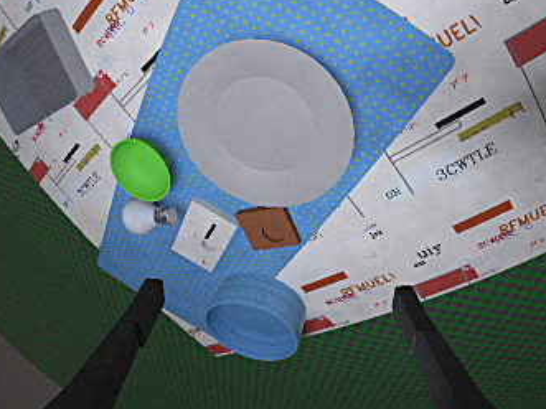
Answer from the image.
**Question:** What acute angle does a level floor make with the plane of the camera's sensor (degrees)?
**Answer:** 40

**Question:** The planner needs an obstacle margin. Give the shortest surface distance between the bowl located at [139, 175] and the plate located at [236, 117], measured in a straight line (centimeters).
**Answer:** 3.2

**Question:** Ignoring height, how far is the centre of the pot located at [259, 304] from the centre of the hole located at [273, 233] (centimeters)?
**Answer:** 18.0

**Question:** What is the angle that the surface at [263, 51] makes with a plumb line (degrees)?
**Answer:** 78

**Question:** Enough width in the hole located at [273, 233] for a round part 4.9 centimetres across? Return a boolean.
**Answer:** false

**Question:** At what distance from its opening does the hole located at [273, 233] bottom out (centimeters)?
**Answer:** 0.7

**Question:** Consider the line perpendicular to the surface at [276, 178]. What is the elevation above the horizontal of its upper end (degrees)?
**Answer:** 72

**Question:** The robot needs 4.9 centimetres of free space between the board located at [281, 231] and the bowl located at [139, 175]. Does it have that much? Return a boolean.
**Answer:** true

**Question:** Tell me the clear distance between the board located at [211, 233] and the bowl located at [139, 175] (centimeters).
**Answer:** 3.7

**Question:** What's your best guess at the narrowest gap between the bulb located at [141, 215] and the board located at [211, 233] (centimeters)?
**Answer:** 1.2

